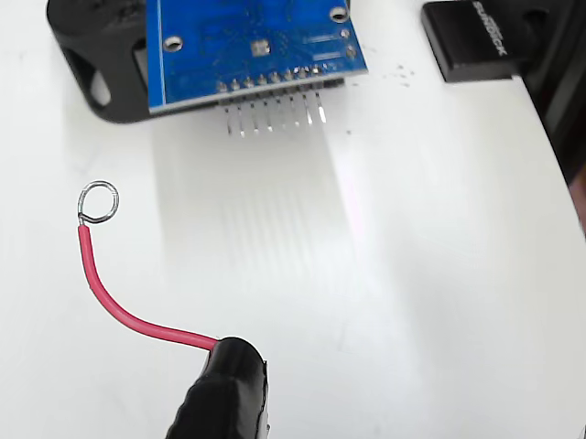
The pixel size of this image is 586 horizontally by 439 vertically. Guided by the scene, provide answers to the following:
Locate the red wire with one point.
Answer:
[115,306]

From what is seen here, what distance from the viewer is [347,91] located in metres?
0.328

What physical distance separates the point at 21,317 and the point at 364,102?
209 millimetres

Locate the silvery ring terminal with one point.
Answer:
(99, 201)

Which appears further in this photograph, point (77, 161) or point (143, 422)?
point (77, 161)

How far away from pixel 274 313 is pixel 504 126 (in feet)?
0.510

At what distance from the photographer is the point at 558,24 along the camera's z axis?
27.7 centimetres

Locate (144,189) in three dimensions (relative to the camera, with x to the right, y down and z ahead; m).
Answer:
(-0.082, -0.016, 0.306)

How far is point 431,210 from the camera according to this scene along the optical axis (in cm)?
29.9

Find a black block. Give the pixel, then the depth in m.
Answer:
(472, 37), 0.323 m

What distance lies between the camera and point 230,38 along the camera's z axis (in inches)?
9.57

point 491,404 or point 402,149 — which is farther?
point 402,149

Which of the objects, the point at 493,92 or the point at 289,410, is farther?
the point at 493,92

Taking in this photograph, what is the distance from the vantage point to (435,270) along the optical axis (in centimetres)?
28.7

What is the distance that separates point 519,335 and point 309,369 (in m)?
0.098

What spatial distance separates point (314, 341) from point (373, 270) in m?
0.043

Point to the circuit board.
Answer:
[246, 50]

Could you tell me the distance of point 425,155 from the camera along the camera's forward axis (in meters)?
0.312

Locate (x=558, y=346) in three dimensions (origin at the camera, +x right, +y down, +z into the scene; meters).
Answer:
(0.117, 0.059, 0.270)

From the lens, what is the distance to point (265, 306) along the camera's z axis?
0.282m

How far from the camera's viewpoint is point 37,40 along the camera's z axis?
1.151ft

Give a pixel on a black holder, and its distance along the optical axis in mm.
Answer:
[101, 63], 275 mm
